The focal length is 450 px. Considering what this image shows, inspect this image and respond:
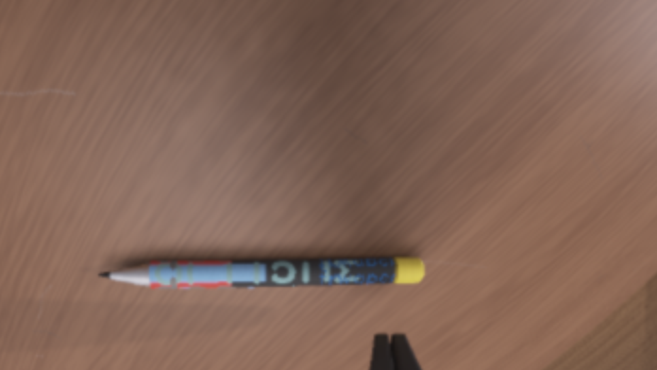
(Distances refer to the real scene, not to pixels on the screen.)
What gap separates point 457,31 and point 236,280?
8.9 centimetres

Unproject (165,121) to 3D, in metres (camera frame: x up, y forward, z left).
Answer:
(0.016, 0.105, 0.040)

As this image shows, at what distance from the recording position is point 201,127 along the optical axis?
0.352 ft

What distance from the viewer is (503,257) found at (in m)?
0.148

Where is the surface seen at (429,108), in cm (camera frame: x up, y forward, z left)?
(2.0, 11.5, -2.6)

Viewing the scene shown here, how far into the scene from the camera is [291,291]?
13.9 cm

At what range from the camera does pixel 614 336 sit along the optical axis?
5.718 feet

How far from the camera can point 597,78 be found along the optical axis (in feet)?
0.384

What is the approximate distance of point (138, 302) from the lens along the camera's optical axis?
0.430ft

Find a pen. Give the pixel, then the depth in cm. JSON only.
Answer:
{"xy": [270, 272], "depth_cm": 12.5}

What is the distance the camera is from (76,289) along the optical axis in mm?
124

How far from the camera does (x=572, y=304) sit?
0.172 meters
